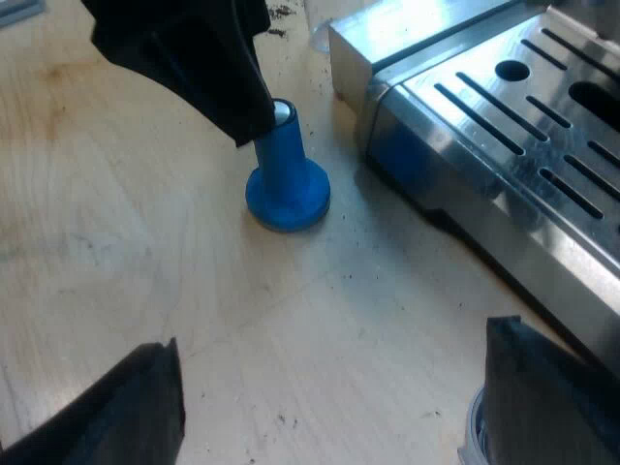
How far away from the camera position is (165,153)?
385 mm

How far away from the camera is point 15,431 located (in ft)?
0.92

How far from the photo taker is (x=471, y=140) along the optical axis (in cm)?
29.5

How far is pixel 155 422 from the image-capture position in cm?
10.1

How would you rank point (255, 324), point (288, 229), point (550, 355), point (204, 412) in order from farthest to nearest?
point (288, 229) > point (255, 324) > point (204, 412) > point (550, 355)

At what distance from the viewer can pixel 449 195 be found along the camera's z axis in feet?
0.99

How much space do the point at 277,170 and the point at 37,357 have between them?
0.509 ft

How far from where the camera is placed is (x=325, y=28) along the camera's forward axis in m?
0.45

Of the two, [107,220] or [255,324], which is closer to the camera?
[255,324]

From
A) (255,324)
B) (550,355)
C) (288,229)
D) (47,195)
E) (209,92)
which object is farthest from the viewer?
(47,195)

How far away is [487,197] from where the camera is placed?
0.28 m

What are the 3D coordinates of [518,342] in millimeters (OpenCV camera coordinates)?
(34, 17, 100)

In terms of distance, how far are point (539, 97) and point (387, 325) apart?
14.2 centimetres

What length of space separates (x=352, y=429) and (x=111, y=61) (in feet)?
0.60

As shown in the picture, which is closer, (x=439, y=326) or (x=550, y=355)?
(x=550, y=355)

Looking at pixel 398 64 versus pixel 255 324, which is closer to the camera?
pixel 255 324

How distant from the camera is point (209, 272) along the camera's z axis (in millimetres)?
327

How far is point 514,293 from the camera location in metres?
0.31

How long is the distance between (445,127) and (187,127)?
181 mm

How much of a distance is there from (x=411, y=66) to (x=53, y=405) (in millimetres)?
257

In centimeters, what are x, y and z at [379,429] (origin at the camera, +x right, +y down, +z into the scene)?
(2.7, 8.5, 27.0)

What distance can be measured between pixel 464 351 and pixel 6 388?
0.23 m

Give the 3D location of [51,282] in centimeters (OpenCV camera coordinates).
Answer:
(-14.8, 2.2, 33.1)
